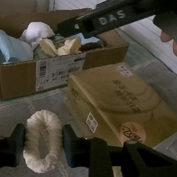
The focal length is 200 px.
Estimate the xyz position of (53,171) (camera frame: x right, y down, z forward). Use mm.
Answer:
(-36, 95, 210)

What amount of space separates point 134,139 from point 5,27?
0.277 meters

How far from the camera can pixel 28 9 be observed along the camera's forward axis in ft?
3.067

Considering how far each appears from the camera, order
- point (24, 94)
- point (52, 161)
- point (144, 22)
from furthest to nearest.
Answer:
point (144, 22)
point (24, 94)
point (52, 161)

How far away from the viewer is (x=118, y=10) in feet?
0.465

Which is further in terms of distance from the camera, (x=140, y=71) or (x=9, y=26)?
(x=140, y=71)

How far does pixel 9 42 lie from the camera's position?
0.828 ft

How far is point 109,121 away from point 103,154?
0.380 feet

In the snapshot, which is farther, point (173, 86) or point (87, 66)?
point (173, 86)

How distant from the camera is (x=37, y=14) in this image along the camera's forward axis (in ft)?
1.109

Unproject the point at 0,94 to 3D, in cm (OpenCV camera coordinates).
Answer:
(-11.7, 0.8, 24.8)

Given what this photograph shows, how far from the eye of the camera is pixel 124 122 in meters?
0.205

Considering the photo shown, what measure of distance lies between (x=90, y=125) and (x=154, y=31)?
317mm

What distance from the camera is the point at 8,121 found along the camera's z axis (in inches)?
9.59

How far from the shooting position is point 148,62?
15.90 inches

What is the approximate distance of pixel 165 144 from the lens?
0.685 feet
